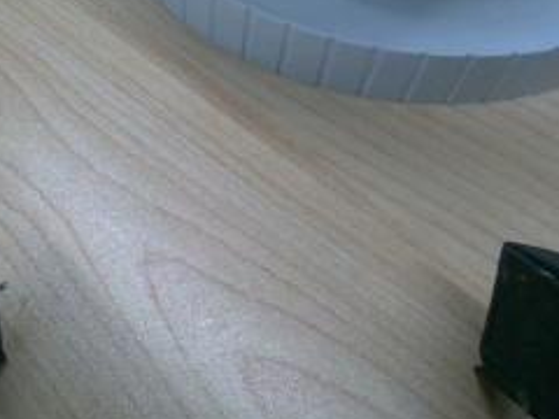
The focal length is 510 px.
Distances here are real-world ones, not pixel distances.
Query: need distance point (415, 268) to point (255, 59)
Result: Roughly 2.5 in.
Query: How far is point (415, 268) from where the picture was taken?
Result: It's roughly 4.3 in from the lens.
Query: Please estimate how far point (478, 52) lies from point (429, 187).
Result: Approximately 1.2 in.
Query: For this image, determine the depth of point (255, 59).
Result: Close to 5.1 in.
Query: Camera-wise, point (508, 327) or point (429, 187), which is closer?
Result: That would be point (508, 327).
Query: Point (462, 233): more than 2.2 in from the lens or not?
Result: yes
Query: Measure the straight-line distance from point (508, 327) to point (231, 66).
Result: ~3.4 in
